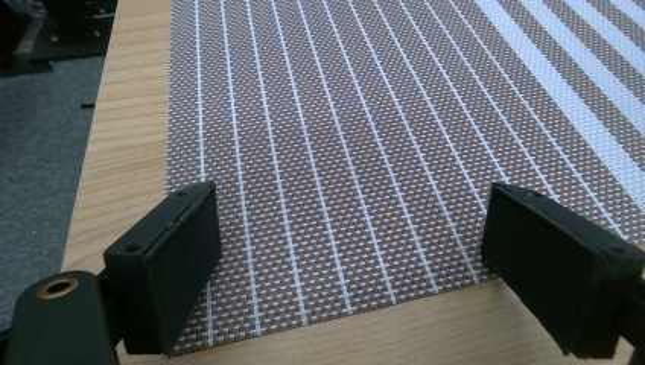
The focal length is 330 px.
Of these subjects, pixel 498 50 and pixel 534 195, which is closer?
pixel 534 195

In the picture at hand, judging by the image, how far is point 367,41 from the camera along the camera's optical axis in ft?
0.496

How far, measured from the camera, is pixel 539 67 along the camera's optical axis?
0.469 feet

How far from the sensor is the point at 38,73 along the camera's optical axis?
3.502ft

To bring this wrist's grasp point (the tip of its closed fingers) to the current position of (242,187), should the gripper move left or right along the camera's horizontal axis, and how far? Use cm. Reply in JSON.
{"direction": "left", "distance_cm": 3.7}

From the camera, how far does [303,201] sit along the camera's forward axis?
0.109 meters

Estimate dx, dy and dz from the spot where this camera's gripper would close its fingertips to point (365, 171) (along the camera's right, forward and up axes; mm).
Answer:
(5, 2, 12)

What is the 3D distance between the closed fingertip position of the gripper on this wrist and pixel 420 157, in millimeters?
31

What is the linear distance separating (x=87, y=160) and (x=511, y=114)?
161 mm

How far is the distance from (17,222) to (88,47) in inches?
25.17

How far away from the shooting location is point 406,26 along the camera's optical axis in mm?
157

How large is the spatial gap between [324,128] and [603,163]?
3.96 inches

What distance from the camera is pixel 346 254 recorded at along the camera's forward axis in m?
0.100

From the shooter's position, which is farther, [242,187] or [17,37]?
[17,37]

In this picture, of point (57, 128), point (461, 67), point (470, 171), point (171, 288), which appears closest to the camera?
point (171, 288)

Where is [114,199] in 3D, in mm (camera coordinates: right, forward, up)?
(-70, 110, -6)

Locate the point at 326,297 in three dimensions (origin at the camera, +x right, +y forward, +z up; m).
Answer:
(0.001, 0.094, -0.032)

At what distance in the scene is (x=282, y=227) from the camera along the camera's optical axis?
10.5 centimetres

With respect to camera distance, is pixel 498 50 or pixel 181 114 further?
pixel 498 50

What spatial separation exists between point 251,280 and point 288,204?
26 mm

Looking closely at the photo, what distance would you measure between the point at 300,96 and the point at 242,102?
23 mm

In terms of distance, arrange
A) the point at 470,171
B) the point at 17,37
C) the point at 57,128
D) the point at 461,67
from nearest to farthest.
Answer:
the point at 470,171
the point at 461,67
the point at 57,128
the point at 17,37

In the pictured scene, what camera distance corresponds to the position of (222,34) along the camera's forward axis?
0.154 m

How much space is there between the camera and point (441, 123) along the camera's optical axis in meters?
0.126

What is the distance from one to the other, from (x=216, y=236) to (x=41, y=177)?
1.054 meters

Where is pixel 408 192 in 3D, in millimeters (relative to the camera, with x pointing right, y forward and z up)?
(29, 111, -3)

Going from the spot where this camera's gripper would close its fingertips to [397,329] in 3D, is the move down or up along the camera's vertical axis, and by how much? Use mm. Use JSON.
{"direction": "down", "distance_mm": 32}
